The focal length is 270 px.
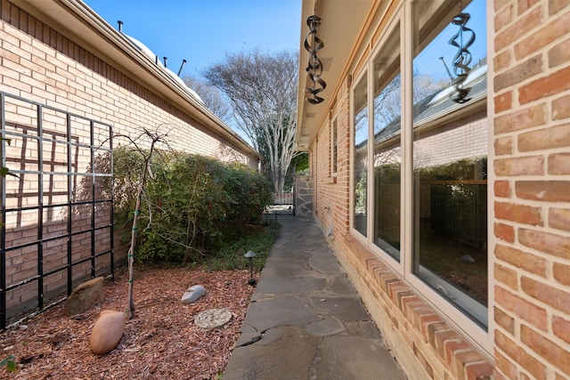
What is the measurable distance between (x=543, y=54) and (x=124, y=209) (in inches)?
180

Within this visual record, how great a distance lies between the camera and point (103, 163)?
12.5 feet

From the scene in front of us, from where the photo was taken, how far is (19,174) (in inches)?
106

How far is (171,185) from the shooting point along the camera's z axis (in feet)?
13.4

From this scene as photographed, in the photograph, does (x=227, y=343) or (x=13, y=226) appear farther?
(x=13, y=226)

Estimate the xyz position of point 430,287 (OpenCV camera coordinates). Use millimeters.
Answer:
(874, 582, 1630)

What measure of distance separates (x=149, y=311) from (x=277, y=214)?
7.76 meters

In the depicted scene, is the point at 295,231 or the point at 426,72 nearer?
the point at 426,72

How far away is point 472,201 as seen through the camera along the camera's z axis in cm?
162

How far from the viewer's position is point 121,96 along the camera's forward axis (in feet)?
13.7

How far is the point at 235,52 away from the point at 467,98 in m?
14.8

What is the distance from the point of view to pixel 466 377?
1079mm

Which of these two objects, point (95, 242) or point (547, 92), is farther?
point (95, 242)

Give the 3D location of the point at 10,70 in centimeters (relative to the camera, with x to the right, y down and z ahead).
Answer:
(-265, -115, 262)

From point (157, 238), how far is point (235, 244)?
164cm

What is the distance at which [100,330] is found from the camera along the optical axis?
79.9 inches

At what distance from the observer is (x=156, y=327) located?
2348 millimetres

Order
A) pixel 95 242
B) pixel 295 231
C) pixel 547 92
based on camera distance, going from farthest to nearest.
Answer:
pixel 295 231
pixel 95 242
pixel 547 92

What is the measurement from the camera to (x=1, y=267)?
92.4 inches

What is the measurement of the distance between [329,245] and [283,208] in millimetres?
7298

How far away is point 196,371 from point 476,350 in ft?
5.30

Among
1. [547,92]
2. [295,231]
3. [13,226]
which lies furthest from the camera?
[295,231]

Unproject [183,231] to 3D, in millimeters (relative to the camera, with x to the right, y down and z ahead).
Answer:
(-1529, 628, 4074)
